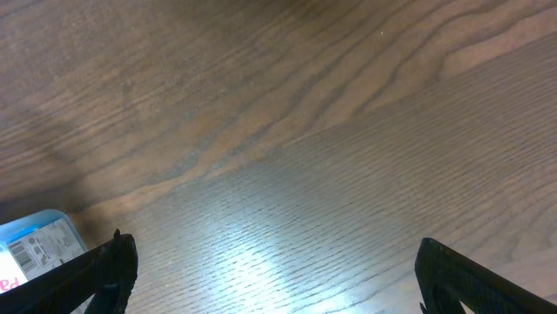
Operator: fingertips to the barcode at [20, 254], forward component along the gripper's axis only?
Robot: 8 cm
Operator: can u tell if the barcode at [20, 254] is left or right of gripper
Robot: left
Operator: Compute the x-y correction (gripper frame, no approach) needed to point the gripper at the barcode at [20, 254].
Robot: left: 19 cm and down: 8 cm
